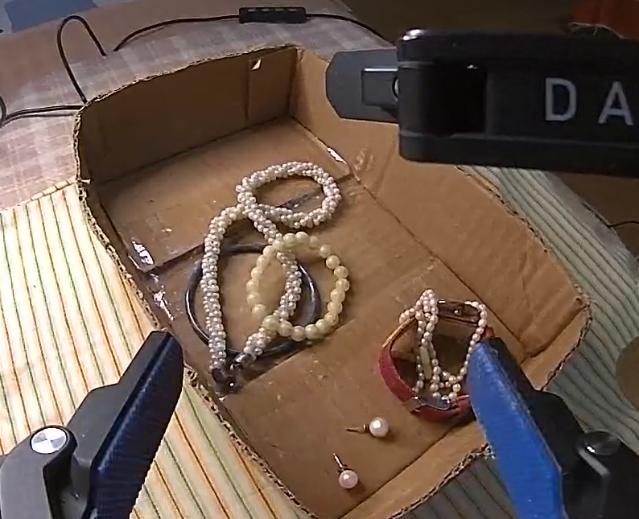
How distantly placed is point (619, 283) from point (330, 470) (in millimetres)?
239

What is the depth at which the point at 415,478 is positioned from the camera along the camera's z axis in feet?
0.658

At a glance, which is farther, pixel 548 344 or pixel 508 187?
pixel 508 187

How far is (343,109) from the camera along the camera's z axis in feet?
0.416

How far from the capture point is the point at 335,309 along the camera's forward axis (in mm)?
264

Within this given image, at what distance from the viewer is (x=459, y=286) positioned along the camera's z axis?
0.933 ft

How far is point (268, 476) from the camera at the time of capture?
0.156m

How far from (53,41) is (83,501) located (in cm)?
47.8

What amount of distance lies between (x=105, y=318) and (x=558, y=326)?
0.240 metres

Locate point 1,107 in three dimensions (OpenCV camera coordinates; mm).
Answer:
(-270, -122, 342)

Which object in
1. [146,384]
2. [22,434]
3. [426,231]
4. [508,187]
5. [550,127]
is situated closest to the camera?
[550,127]

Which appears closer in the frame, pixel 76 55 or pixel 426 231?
pixel 426 231

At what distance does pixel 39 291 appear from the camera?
24.9 centimetres

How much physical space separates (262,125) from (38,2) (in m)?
0.405

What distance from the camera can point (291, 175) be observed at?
314 millimetres

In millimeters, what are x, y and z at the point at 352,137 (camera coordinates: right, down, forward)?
(22, -80, 319)

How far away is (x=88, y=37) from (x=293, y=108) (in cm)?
24.1

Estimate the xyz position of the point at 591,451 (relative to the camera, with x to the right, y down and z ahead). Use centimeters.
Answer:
(4.8, 3.5, 7.4)

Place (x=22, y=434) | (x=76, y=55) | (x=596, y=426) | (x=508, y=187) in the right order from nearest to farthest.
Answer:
(x=22, y=434) < (x=596, y=426) < (x=508, y=187) < (x=76, y=55)

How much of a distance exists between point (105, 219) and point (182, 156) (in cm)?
7.4

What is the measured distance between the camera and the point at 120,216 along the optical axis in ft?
0.921

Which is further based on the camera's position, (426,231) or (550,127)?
(426,231)

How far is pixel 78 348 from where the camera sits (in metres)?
0.235
